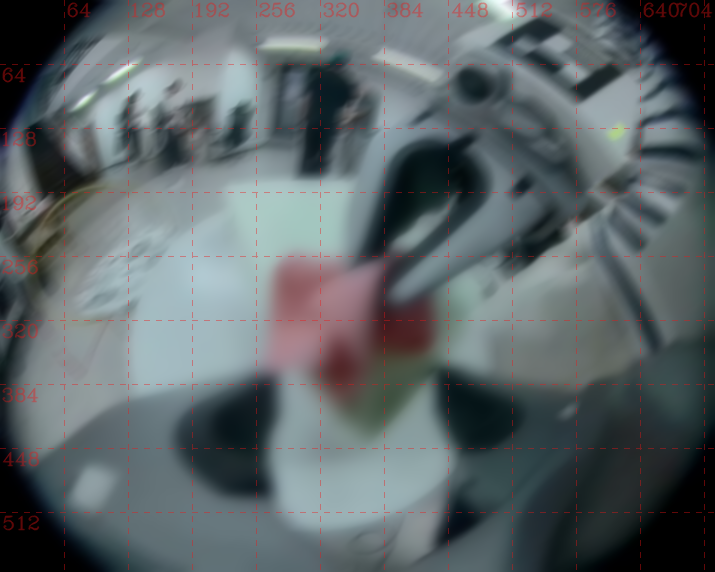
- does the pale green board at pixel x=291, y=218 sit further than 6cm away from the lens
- Yep
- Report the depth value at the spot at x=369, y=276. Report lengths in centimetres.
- 9.3cm
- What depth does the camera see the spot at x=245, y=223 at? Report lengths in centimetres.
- 13.8cm
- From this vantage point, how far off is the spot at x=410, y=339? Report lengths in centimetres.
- 9.3cm
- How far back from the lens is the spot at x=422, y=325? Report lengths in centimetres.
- 9.5cm
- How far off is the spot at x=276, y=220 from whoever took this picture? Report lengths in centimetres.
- 12.6cm
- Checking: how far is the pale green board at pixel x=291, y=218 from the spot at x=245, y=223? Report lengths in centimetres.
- 5.1cm
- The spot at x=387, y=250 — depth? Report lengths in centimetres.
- 11.2cm
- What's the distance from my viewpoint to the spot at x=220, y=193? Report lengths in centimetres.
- 145.5cm
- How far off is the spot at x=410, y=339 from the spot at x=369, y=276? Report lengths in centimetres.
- 4.3cm
